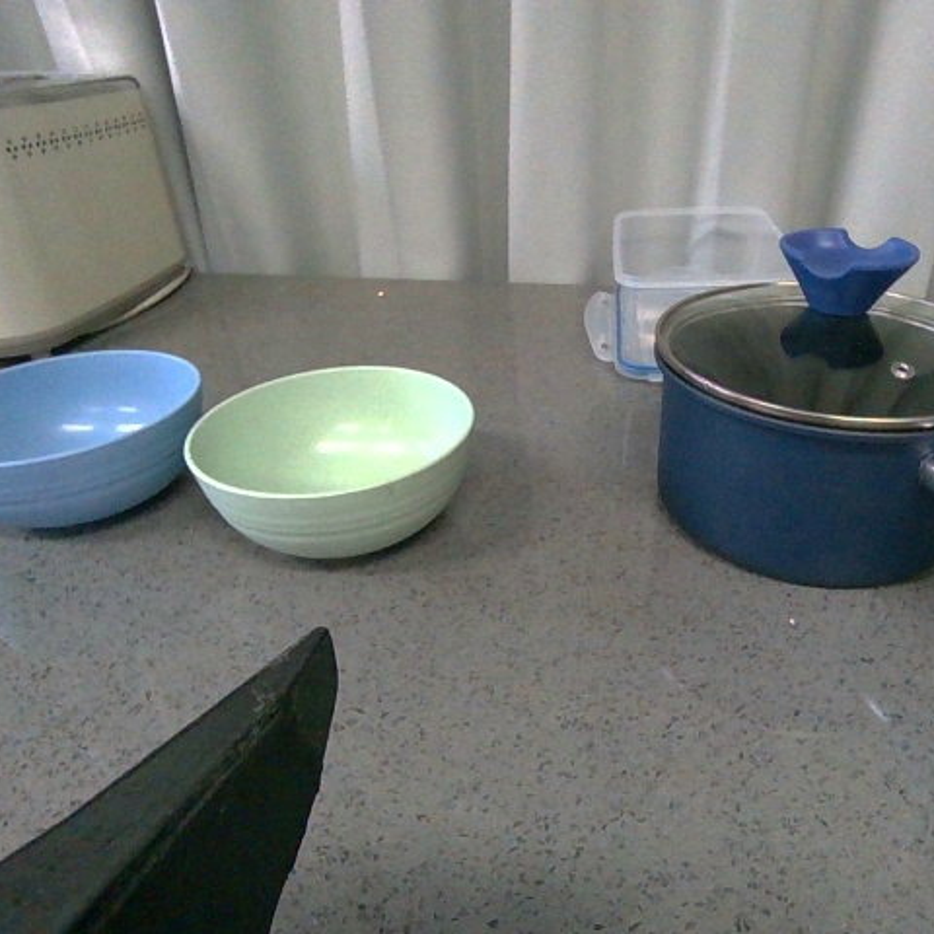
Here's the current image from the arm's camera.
I need to know which of the green bowl at <335, 462> and the pot at <837, 456> is closer to the gripper fingertips.
Answer: pot
How far across, left or right, is the blue bowl at <51, 471> from the jaws? In inches, please. A rough figure will do. Number only. Count right as positive.
Answer: -10
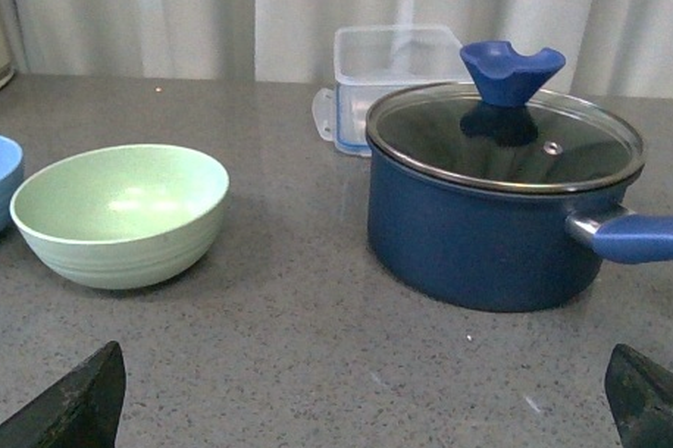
I need to know which of the green bowl at <115, 216> and the pot at <497, 194> is closer to the gripper fingertips.
Answer: pot
How far across, left or right, is the blue knob at <509, 77> from the jaws? In inches, please. A rough figure will do. Number only. Positive means right.
Answer: +4
